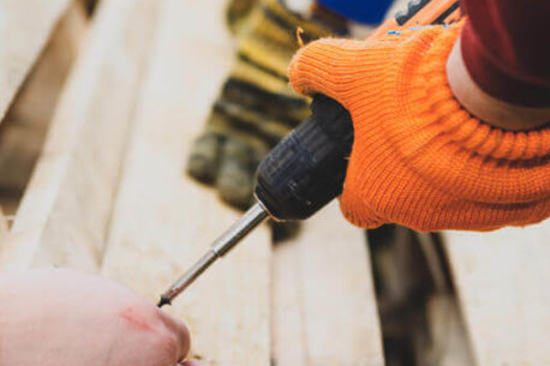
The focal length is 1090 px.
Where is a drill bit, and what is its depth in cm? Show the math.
Location: (217, 251)
Opposite edges: (157, 306), (264, 207)
Size in the image = √((264 - 157)² + (306 - 207)²) = 146 px
True size ≈ 8.5 cm
Depth = focal length × true size / size in the image = 1090 × 8.5 / 146 = 63.5 cm
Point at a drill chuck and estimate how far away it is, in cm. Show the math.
Location: (308, 163)
Opposite edges: (273, 217), (342, 107)
Size in the image = √((342 - 273)² + (217 - 107)²) = 130 px
True size ≈ 7.3 cm
Depth = focal length × true size / size in the image = 1090 × 7.3 / 130 = 61.2 cm
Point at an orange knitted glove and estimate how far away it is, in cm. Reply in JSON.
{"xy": [434, 139], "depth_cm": 56.7}
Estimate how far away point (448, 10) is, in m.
0.609
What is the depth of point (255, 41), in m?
0.840
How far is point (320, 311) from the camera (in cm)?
74.8
